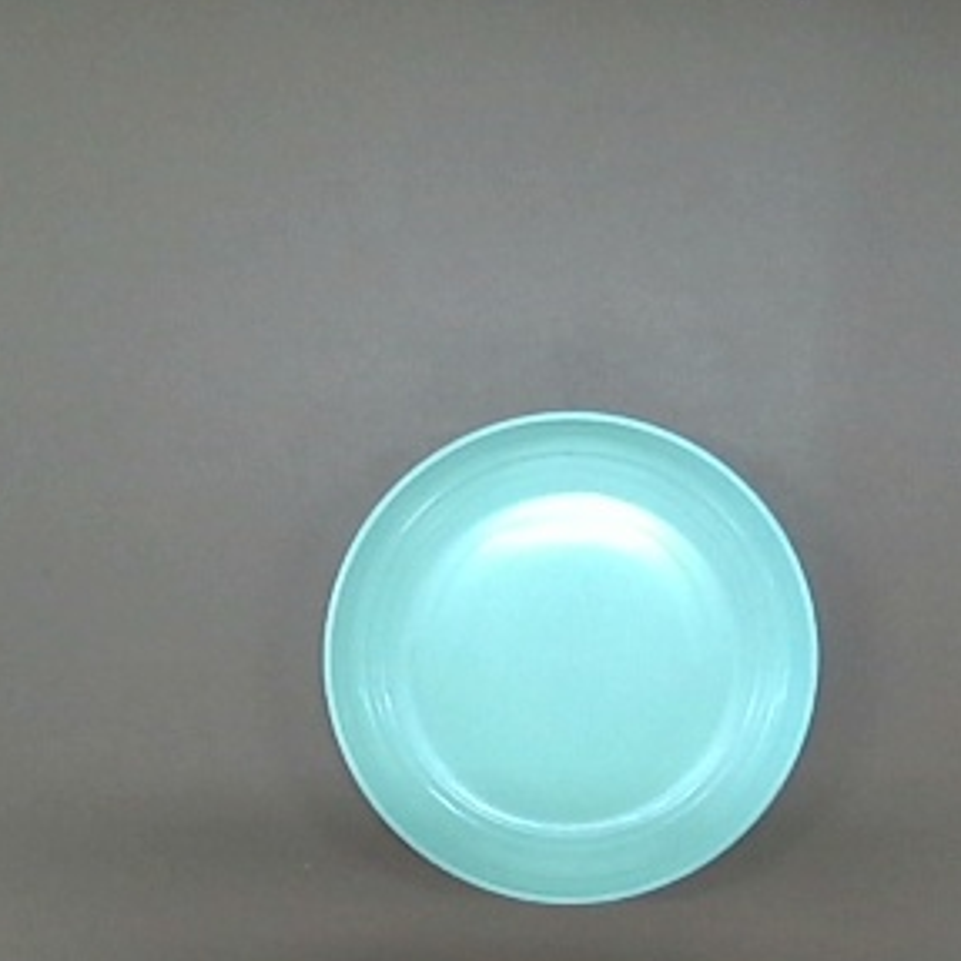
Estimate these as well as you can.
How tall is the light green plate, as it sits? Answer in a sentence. I'd say 0.021 m.
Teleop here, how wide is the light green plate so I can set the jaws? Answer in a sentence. It measures about 0.197 m.
